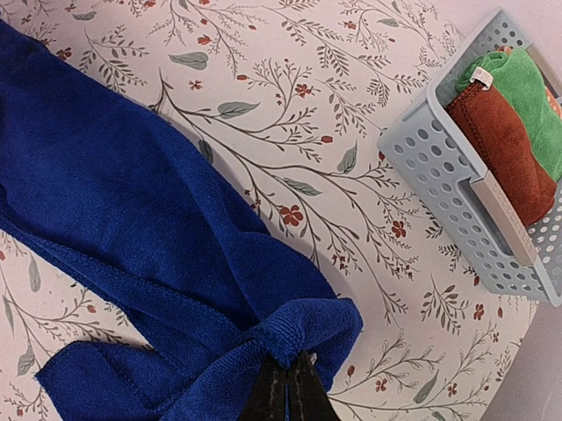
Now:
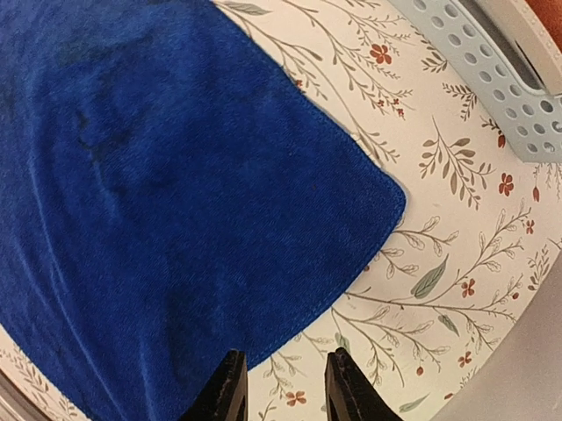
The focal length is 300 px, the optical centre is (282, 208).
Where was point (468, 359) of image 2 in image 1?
out of view
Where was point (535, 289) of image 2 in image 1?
[501, 380]
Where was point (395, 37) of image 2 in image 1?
[409, 212]
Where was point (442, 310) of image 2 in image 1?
[434, 408]
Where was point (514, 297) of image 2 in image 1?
[485, 389]
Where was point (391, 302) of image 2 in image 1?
[400, 409]
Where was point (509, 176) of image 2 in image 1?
[481, 305]
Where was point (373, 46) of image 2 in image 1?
[394, 222]
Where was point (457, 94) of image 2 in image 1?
[447, 252]
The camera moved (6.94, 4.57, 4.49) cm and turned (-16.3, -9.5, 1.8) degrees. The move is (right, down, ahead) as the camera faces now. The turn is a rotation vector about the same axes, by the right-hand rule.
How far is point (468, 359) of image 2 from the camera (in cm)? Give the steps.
Same point in image 1: out of view, so can't triangulate
Depth by eye ≈ 18.2 cm
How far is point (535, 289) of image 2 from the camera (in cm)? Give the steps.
Same point in image 1: (501, 380)
Lens distortion: too large to triangulate
Depth by eye ≈ 18.3 cm
